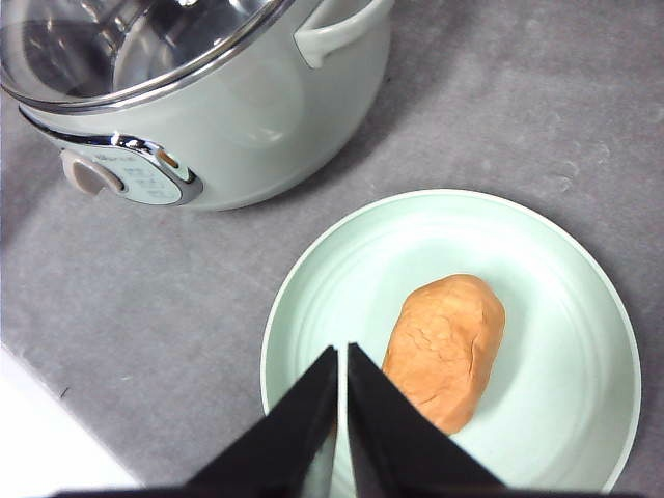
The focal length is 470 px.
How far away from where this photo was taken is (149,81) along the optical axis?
0.766ft

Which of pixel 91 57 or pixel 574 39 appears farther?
pixel 91 57

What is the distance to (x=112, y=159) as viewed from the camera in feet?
0.876

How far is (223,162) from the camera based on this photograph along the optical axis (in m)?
0.276

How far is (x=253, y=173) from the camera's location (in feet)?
0.959

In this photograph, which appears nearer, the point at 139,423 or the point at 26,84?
the point at 26,84

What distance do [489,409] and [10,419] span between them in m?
0.338

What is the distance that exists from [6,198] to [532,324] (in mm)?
457

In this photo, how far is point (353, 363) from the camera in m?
0.112

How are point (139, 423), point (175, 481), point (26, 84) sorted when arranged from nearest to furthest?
point (26, 84) → point (175, 481) → point (139, 423)

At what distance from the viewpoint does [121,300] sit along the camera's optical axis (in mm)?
357

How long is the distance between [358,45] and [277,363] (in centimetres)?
19.4

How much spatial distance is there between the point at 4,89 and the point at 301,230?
195 millimetres

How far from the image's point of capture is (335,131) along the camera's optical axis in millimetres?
302

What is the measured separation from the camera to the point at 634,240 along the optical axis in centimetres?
27.3

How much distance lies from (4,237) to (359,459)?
444mm

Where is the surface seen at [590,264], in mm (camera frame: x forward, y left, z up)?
(250, -132, -9)

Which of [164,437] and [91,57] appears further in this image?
[91,57]

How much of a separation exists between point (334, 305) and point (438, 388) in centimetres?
10.1

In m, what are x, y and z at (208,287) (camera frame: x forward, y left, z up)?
(0.340, 0.096, -0.029)

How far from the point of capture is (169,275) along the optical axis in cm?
35.3

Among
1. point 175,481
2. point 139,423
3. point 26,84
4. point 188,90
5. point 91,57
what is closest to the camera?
point 188,90

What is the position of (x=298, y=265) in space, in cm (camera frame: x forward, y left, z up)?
(29.5, 2.7, -1.1)
